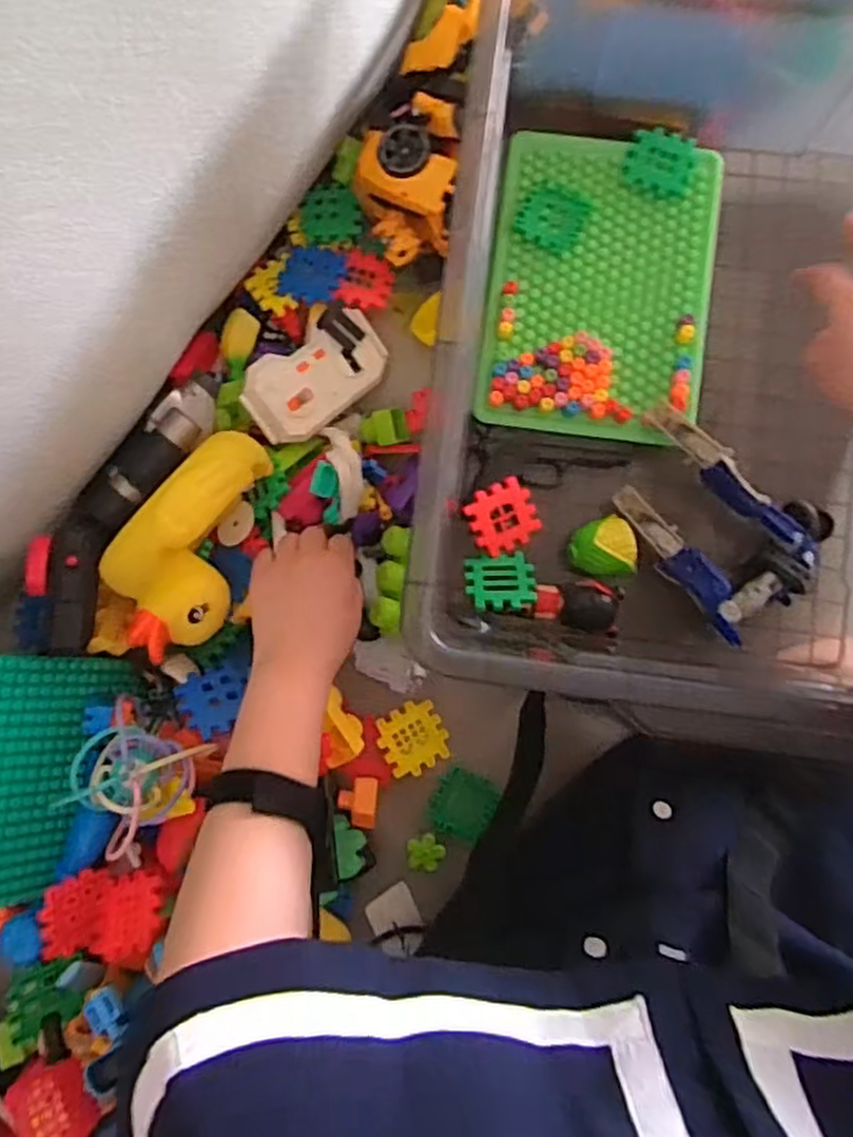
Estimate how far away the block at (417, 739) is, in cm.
61.2
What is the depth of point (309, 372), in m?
0.604
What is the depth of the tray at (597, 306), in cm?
61.9
